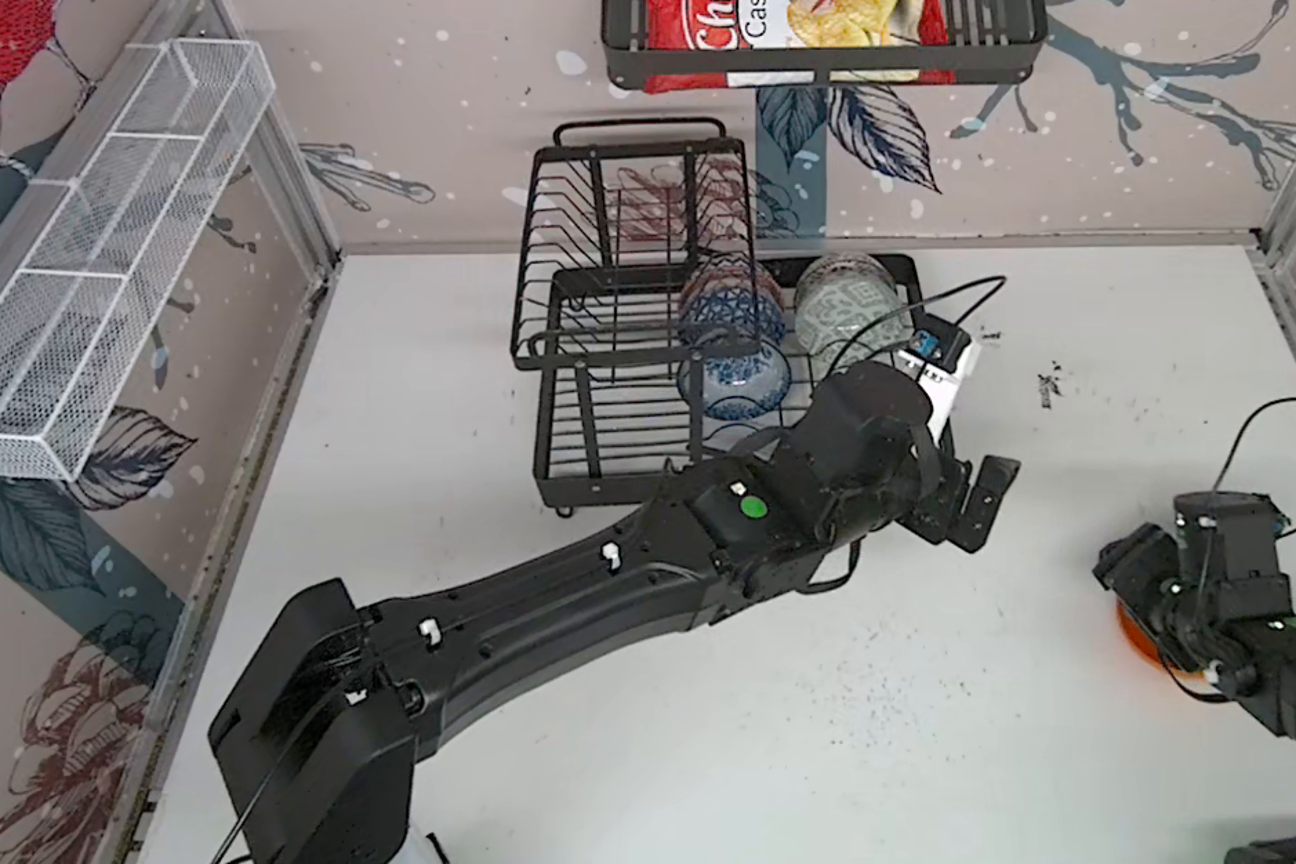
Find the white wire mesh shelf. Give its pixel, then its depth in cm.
(46, 362), 73.0 cm
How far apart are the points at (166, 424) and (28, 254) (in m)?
0.281
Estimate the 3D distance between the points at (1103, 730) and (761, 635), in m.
0.308
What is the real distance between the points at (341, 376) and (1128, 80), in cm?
95.3
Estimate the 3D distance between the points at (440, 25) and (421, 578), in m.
0.577
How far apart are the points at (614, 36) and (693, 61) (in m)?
0.085
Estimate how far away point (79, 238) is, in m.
0.801
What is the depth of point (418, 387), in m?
1.108
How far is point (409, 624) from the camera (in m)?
0.462
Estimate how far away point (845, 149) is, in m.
1.212
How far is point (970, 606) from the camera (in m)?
0.937
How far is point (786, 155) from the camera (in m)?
1.210
